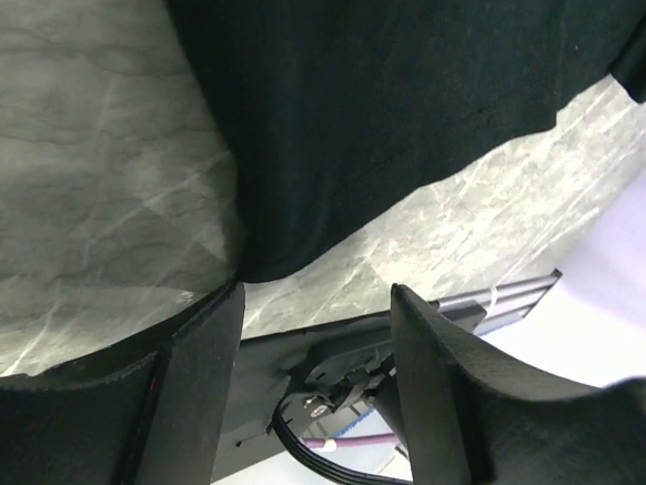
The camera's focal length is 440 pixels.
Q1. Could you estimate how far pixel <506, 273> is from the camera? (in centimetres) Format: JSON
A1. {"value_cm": 35.2}

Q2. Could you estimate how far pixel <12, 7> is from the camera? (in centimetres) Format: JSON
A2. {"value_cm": 6.9}

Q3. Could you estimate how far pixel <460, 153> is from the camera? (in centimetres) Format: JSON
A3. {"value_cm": 16.1}

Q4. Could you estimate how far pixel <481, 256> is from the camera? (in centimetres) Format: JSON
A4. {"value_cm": 28.5}

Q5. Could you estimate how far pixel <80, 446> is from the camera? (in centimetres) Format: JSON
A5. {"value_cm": 5.9}

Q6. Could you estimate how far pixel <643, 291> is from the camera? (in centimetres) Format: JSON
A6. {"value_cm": 42.7}

